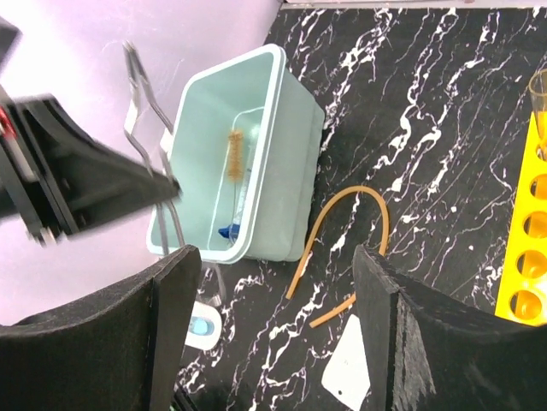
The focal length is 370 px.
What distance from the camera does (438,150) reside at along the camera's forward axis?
1.464ft

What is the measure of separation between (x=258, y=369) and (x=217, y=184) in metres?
0.30

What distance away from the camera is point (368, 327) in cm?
11.7

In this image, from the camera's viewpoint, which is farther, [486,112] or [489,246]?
[486,112]

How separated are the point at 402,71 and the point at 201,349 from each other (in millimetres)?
537

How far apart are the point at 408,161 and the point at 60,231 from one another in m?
0.39

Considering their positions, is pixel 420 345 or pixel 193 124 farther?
pixel 193 124

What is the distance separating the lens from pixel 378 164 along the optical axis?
0.50 meters

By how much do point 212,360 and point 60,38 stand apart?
56.5cm

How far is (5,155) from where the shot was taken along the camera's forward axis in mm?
249

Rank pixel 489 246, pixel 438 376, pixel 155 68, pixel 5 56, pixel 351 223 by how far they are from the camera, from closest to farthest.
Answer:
pixel 438 376, pixel 5 56, pixel 489 246, pixel 351 223, pixel 155 68

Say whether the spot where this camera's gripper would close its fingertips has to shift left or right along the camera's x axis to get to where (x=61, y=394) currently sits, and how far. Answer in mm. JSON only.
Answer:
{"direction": "left", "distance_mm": 36}

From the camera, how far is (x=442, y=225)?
1.368 feet

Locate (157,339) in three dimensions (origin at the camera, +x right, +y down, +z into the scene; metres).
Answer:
(-0.031, 0.036, 0.102)

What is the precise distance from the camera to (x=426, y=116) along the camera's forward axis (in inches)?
18.48

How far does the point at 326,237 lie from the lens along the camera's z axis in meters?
0.52

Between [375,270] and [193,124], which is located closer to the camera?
[375,270]

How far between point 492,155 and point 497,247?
0.343 feet

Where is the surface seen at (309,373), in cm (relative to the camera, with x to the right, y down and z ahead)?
(4.8, 21.9, 47.7)

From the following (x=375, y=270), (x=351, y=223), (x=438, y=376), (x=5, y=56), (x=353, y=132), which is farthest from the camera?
(x=353, y=132)

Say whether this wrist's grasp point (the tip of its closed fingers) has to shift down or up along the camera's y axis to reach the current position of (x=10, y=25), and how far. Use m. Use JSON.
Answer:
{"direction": "up", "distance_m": 0.140}

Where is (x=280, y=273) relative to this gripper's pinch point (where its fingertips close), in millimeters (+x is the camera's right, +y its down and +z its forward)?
(11, 83, 408)

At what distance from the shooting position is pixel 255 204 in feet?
1.41

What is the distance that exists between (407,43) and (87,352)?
569 millimetres

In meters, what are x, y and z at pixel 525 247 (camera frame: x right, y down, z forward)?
(0.198, 0.033, 0.279)

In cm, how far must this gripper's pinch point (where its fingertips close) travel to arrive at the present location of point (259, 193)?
28.6

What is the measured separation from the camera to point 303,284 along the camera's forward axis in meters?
0.52
